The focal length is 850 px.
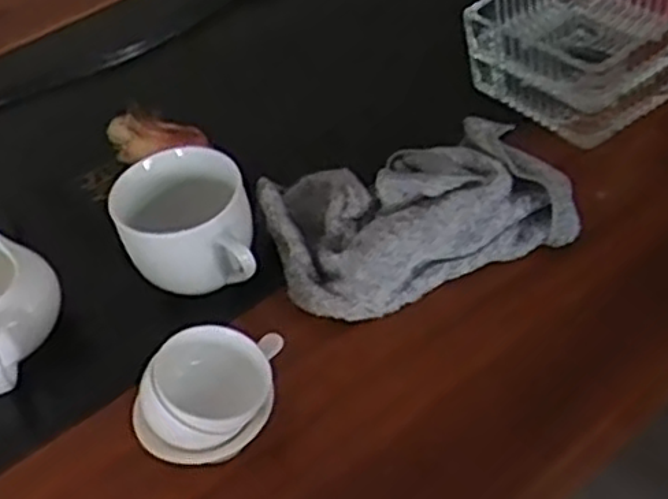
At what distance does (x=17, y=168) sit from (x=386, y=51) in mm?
284

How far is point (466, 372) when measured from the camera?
0.47 metres

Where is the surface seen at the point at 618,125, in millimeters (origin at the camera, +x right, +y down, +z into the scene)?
(192, -84, 566)

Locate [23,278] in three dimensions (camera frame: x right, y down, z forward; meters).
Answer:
(-0.174, 0.016, 0.489)

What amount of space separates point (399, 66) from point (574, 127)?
14.3 cm

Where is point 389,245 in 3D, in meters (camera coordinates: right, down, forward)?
(0.031, -0.002, 0.469)

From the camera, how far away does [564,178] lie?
514 mm

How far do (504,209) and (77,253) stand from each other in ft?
0.90

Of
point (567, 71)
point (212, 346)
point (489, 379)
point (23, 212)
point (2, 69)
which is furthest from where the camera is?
point (2, 69)

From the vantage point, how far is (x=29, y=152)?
0.65 meters

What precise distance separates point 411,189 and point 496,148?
6.9 centimetres

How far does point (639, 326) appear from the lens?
0.50 m

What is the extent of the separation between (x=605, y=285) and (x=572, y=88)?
127 mm

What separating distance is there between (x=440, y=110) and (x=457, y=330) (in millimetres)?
210

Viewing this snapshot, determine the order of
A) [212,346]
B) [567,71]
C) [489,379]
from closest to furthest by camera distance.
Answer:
[212,346], [489,379], [567,71]

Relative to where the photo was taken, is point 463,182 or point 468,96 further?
point 468,96

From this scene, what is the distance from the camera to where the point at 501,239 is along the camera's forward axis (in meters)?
0.50

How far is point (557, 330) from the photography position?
48.7 centimetres

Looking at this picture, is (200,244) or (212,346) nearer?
(212,346)

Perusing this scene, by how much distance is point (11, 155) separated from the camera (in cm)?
64.1

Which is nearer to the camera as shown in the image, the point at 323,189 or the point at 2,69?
the point at 323,189

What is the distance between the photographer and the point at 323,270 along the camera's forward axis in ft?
1.62

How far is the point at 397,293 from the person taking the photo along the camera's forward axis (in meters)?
0.49
